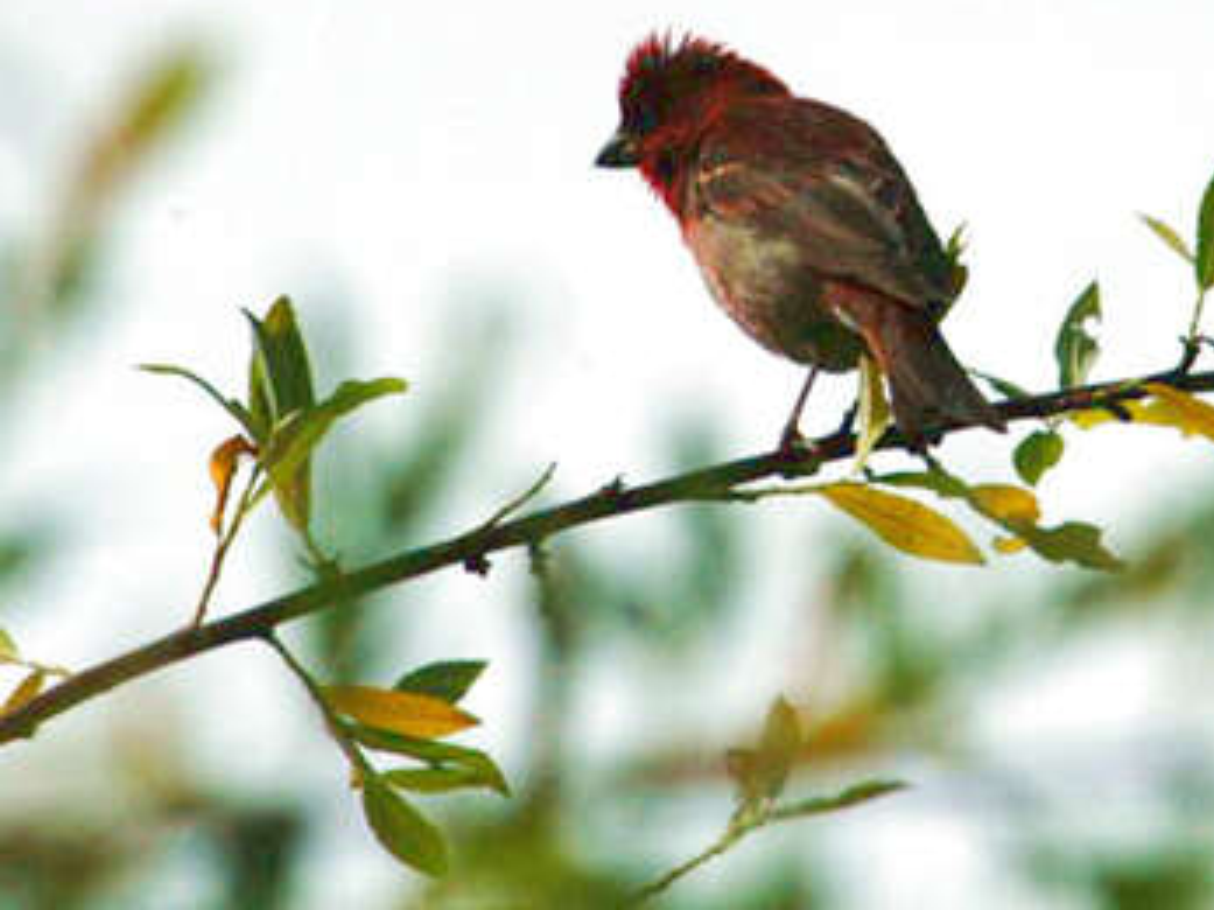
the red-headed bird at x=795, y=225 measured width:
2.1 inches
